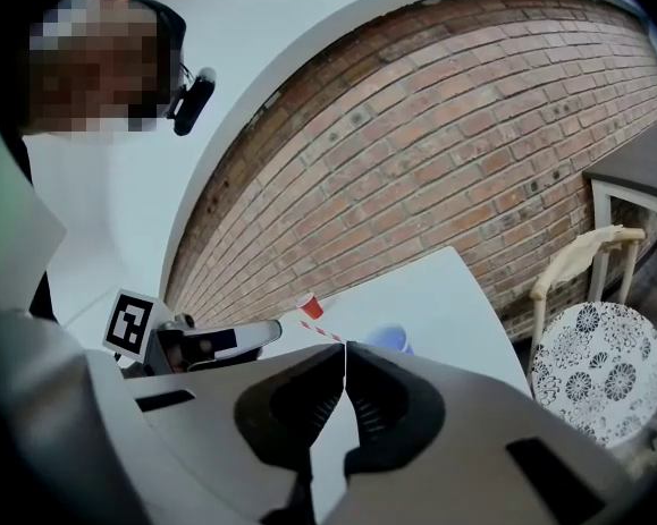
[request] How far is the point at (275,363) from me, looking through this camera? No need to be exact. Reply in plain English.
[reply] The camera is separated from the point at (275,363) by 7 cm.
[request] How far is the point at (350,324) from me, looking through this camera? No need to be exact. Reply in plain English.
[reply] The camera is separated from the point at (350,324) by 47 cm.
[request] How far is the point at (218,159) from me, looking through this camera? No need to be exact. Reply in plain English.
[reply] The camera is separated from the point at (218,159) by 54 cm.
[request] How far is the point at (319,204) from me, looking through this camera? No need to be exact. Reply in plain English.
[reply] The camera is separated from the point at (319,204) by 56 cm.
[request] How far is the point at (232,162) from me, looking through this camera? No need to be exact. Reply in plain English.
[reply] The camera is separated from the point at (232,162) by 59 cm.
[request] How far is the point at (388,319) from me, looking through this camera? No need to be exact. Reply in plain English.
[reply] The camera is separated from the point at (388,319) by 39 cm.
